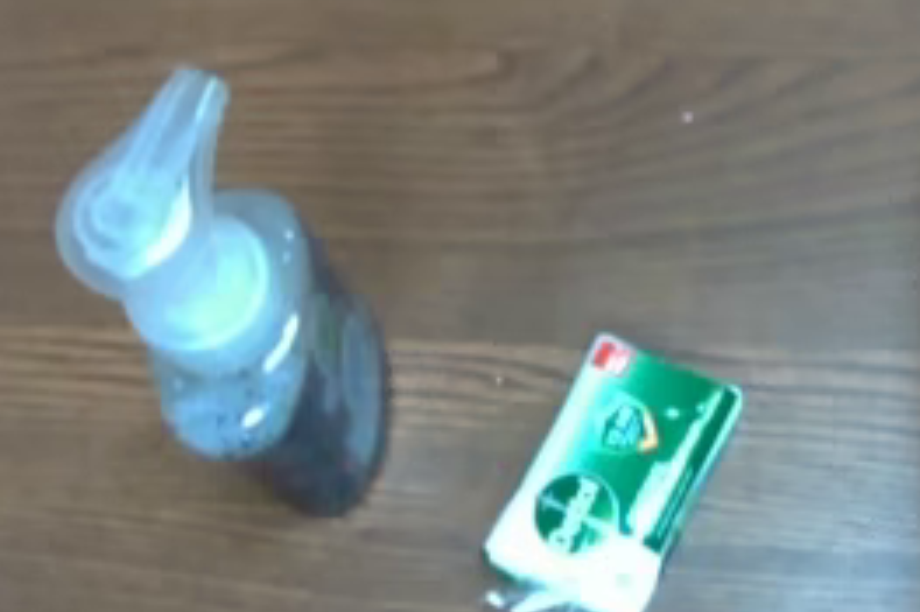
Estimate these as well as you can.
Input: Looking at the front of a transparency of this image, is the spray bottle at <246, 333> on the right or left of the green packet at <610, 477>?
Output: left
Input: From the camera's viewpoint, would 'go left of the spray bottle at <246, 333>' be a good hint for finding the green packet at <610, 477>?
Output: no
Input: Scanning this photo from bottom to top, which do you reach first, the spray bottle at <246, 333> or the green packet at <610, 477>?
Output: the green packet
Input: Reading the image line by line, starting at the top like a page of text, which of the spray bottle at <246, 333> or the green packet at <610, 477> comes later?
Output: the green packet
